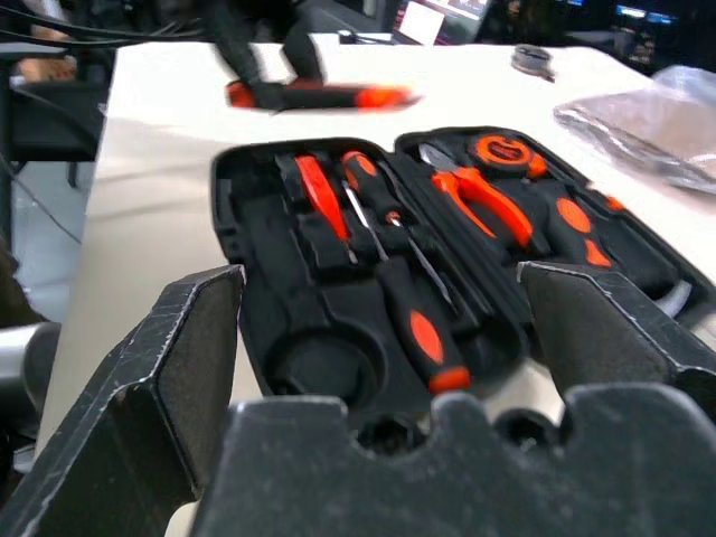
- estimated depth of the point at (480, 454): 0.044 m.
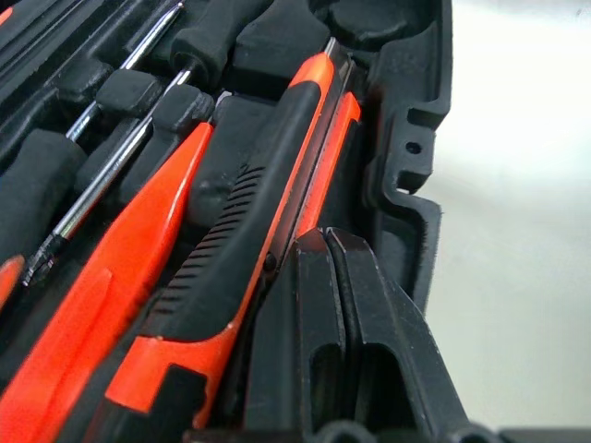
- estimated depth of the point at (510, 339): 0.103 m.
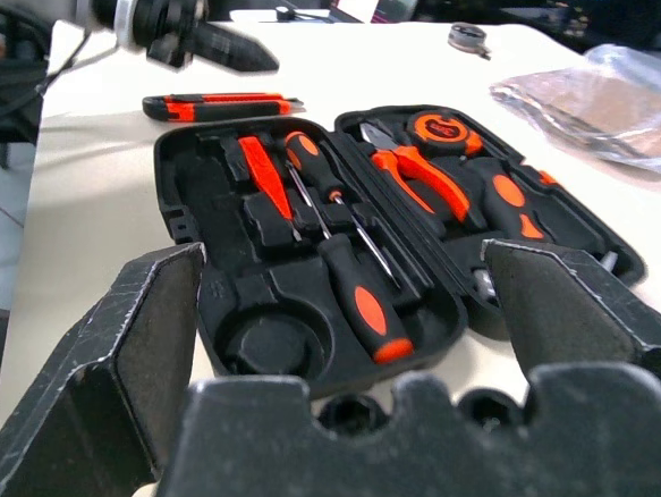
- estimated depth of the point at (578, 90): 0.516 m.
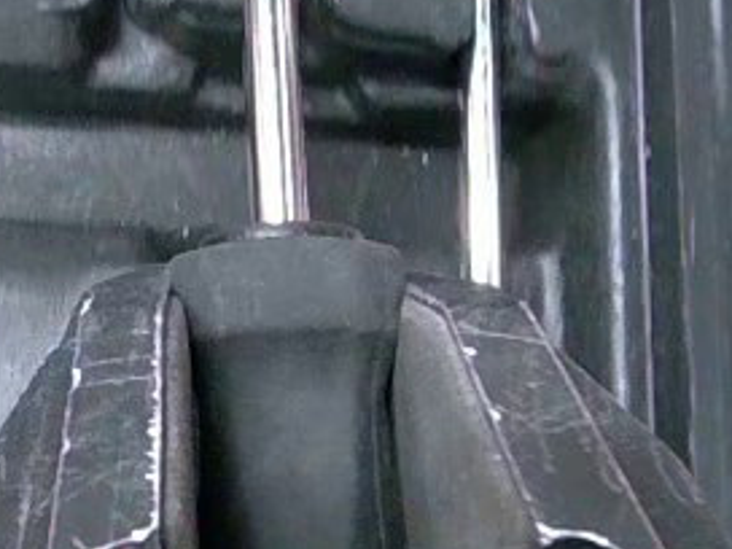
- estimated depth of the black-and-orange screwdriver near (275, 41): 0.101 m.
